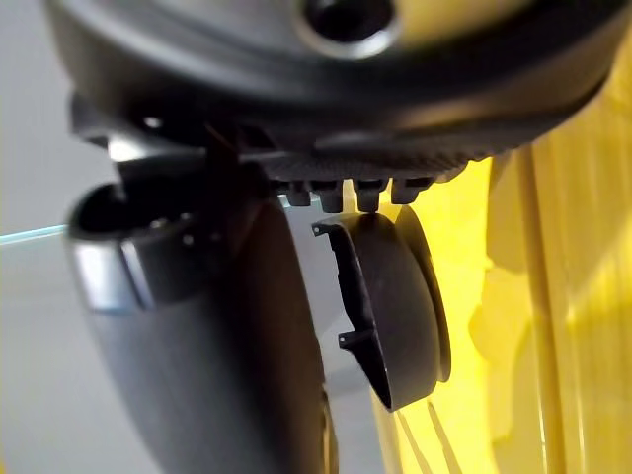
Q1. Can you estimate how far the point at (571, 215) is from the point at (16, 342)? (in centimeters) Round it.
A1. approximately 95 cm

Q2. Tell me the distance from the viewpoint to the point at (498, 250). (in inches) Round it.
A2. approximately 4 in

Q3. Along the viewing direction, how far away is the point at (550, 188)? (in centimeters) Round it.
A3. approximately 8 cm

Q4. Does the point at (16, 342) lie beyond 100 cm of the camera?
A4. nope

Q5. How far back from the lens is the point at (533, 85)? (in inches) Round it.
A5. approximately 2 in

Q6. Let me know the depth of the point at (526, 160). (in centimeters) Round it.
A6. approximately 9 cm

